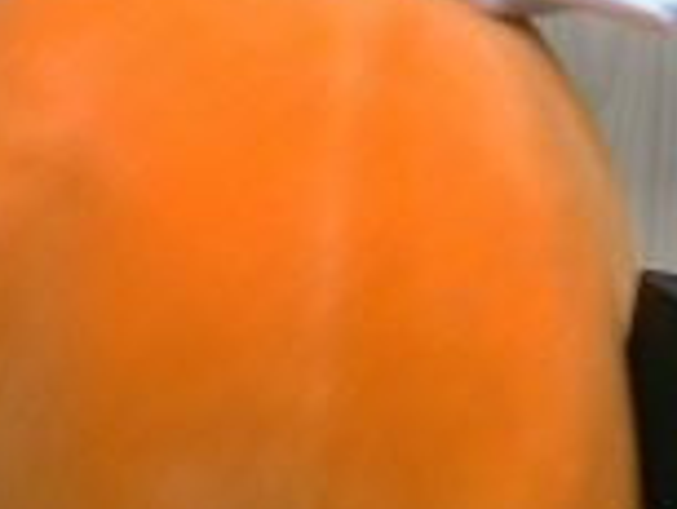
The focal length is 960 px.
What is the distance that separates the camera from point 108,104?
0.076 m

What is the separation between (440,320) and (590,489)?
20 mm

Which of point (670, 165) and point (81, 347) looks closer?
point (81, 347)

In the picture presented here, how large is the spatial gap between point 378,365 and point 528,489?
16 millimetres

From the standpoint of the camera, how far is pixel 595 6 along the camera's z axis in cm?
12.0

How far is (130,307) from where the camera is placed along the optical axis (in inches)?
2.84

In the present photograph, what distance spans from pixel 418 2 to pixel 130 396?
55 millimetres

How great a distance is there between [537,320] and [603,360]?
0.011 m

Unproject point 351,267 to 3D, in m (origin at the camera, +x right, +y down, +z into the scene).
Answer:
(0.001, 0.001, 0.077)

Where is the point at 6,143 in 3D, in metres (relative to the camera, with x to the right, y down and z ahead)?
(-0.027, -0.009, 0.076)

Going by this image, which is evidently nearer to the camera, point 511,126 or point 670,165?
point 511,126

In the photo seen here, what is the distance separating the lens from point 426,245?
0.080 meters

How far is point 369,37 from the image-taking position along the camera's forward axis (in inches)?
3.71

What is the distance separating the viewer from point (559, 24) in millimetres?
307

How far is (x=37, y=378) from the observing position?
0.072 meters

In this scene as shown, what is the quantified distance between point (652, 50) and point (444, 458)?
0.252m

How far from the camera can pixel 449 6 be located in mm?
109

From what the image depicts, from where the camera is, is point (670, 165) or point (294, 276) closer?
point (294, 276)

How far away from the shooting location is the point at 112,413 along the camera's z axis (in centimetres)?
7.2

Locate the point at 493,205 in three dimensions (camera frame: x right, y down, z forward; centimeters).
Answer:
(1.2, -0.4, 8.4)
